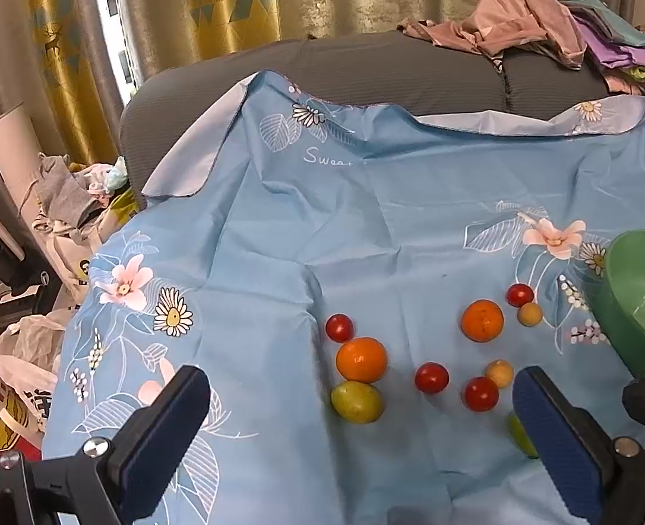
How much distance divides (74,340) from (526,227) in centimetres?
60.0

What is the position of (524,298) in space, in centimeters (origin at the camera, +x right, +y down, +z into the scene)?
(21.2, 3.9, 34.2)

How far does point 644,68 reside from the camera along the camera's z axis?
459 millimetres

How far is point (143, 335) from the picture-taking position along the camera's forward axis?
377mm

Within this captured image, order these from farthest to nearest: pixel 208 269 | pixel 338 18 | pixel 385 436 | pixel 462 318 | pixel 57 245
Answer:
pixel 338 18 > pixel 57 245 > pixel 208 269 > pixel 462 318 > pixel 385 436

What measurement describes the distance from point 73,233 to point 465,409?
67.0 cm

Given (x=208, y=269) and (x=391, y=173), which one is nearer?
(x=208, y=269)

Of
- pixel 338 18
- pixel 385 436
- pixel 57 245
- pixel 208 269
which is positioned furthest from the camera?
pixel 338 18

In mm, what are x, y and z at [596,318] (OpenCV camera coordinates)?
(273, 57, 287)

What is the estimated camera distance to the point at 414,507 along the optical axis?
8.03 inches

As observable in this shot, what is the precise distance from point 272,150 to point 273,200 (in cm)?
9.8

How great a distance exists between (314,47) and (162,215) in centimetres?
41.2

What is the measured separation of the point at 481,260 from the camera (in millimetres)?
405

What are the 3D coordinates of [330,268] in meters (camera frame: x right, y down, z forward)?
(0.009, 0.007, 0.404)

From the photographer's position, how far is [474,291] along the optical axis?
1.244ft

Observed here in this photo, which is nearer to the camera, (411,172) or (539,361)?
(539,361)

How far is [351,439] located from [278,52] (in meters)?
0.64

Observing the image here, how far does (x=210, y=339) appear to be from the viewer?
375 mm

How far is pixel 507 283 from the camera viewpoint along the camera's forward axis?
376mm

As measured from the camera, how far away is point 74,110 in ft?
2.79

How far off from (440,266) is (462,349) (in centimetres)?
11.3

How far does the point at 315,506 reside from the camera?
239mm

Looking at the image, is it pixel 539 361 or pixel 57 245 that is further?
pixel 57 245
